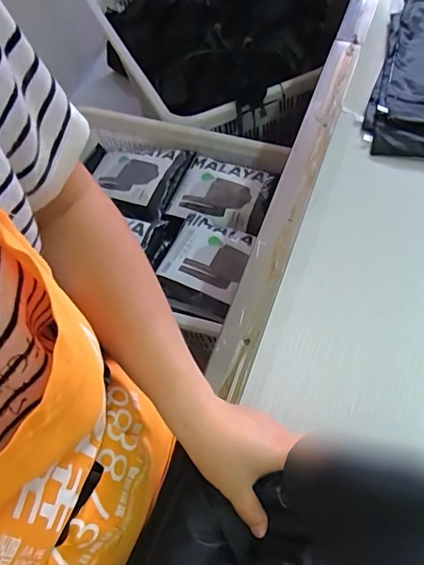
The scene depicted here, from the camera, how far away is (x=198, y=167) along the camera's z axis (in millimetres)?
1264

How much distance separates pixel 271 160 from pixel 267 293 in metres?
0.78

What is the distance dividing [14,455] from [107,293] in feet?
0.54

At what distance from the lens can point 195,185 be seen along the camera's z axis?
122.8cm

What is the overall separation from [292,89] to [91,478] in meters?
1.28

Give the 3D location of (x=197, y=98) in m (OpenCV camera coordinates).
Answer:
(-0.021, -0.560, 1.473)

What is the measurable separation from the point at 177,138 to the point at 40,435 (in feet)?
3.96

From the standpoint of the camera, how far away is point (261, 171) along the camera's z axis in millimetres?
1227

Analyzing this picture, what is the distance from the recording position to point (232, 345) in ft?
1.62

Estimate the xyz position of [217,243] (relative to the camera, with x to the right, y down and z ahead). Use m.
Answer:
(0.027, -0.088, 1.095)

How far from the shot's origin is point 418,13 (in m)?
0.73

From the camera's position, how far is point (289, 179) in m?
0.64

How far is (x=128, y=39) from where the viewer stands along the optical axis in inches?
67.83

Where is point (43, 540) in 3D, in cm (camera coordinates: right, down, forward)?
(-9.0, 14.5, 24.7)

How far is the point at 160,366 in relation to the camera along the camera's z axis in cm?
33.2

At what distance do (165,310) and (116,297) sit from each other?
0.04 meters

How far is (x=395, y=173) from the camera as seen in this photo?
23.15 inches

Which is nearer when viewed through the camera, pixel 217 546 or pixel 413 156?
pixel 217 546

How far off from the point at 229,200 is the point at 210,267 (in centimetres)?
22.1
